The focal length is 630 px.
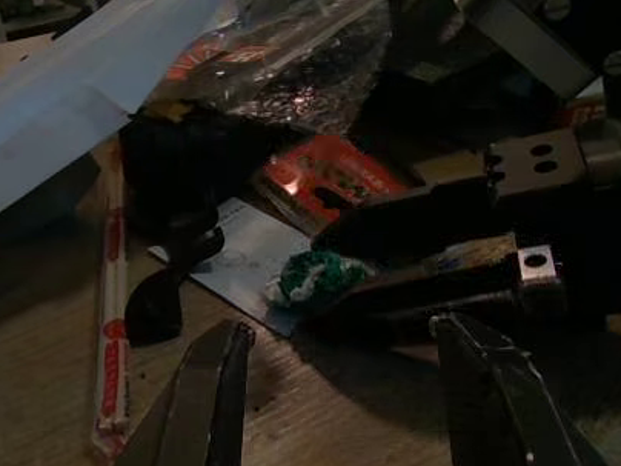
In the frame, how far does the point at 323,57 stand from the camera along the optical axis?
28.8cm

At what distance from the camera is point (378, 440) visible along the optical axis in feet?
0.563

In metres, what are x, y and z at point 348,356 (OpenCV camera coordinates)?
(0.012, 0.039, 0.200)

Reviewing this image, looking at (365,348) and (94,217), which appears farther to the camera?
(94,217)

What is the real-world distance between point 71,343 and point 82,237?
0.069 meters

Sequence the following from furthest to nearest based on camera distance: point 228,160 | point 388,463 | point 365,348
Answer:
point 228,160, point 365,348, point 388,463

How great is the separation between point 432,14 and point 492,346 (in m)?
0.263

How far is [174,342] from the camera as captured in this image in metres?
0.212

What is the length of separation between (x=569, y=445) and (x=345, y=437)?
0.108 meters

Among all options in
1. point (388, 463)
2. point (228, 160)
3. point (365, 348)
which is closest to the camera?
point (388, 463)

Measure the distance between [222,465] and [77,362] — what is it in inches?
5.85

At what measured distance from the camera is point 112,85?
0.209 metres

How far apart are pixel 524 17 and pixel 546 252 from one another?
2.39 inches

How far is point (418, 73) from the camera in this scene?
29.7 centimetres

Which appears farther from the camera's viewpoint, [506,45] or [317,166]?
[317,166]

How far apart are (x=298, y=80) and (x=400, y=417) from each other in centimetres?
16.4

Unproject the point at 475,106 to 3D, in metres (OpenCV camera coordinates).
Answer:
(0.082, -0.062, 0.319)

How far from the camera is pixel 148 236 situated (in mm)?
268

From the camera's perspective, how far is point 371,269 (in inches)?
8.72

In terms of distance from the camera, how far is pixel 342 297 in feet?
0.670

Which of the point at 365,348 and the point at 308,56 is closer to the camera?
the point at 365,348

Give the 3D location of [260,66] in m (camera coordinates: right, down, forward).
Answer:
(-0.021, -0.071, 0.274)

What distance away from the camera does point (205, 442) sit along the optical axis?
72mm
